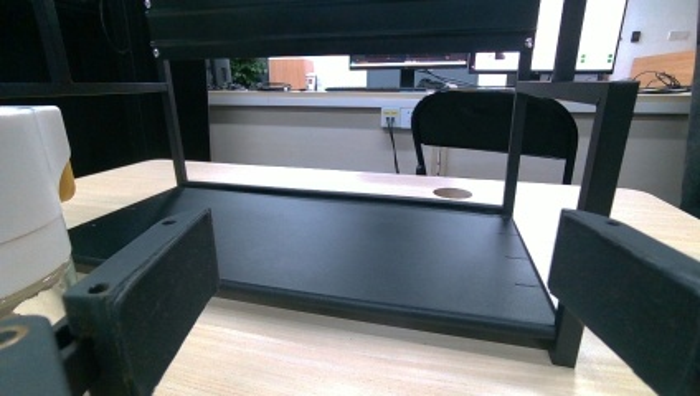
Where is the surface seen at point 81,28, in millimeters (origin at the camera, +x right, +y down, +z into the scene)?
(-1010, -636, 1342)

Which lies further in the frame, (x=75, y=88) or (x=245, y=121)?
(x=245, y=121)

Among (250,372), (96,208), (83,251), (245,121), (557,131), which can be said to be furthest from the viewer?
(245,121)

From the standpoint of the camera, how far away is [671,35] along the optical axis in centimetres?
304.1

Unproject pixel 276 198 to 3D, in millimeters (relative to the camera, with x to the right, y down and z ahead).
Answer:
(-85, 1, 417)

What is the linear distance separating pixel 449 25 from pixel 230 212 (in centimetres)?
27.3

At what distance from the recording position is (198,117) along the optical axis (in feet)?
5.19

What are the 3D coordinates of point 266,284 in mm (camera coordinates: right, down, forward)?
(-55, 58, 239)

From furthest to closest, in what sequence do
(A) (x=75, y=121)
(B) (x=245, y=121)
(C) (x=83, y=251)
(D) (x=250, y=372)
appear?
1. (B) (x=245, y=121)
2. (A) (x=75, y=121)
3. (C) (x=83, y=251)
4. (D) (x=250, y=372)

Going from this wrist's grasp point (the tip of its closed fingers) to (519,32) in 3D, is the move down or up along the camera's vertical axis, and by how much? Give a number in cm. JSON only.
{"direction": "up", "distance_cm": 14.5}

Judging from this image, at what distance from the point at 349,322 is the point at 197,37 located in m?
0.32

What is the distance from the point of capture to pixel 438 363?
189 millimetres

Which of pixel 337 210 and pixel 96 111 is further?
pixel 96 111

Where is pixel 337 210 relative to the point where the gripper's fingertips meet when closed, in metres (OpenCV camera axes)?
(-0.022, 0.007, 0.263)

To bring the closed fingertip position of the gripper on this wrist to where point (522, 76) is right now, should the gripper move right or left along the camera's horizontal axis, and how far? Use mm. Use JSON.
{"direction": "right", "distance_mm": 144}

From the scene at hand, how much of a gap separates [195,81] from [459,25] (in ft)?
4.89

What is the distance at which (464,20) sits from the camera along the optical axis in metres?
0.30

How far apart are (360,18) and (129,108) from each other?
4.831 feet

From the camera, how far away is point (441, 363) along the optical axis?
18.9 cm

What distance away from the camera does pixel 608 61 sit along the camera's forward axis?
157.6cm

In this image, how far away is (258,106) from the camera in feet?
5.71

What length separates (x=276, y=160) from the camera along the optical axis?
1.80 m

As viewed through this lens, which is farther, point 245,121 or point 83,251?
point 245,121

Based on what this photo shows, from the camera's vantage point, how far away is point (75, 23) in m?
1.31

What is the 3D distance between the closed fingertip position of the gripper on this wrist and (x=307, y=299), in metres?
0.13

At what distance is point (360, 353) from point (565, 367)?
10.7 cm

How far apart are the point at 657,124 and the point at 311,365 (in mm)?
1766
